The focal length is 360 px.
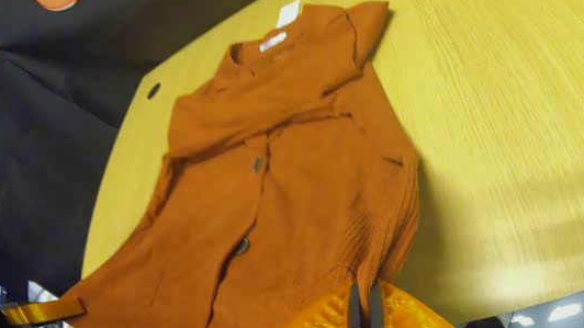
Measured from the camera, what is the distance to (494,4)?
1.118 feet

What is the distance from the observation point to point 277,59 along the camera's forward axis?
52.1 centimetres

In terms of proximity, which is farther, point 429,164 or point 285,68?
point 285,68

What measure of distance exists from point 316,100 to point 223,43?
0.434 m

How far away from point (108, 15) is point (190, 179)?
620 mm

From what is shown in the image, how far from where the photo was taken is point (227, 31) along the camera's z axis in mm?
768

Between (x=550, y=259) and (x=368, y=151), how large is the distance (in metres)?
0.203

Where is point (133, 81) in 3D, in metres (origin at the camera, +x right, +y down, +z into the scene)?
(-0.517, -0.275, 1.013)

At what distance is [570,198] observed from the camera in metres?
0.211

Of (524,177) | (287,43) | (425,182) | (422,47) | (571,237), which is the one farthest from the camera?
(287,43)

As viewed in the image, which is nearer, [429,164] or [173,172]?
[429,164]

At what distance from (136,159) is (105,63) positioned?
0.432m

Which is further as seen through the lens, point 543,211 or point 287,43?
point 287,43

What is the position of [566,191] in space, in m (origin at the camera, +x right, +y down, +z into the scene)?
(0.213, 0.031, 0.215)

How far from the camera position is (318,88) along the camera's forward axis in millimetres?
430

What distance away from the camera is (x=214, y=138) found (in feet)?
1.661

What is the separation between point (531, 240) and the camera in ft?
0.719

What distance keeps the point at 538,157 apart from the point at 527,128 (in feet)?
0.113

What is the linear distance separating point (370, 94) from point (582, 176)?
0.248 metres

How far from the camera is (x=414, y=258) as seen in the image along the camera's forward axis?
277mm

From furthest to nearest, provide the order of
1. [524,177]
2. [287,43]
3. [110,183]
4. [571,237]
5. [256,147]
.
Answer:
[110,183], [287,43], [256,147], [524,177], [571,237]

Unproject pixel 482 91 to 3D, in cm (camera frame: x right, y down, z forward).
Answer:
(18.7, -8.0, 30.4)

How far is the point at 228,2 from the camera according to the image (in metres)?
0.769
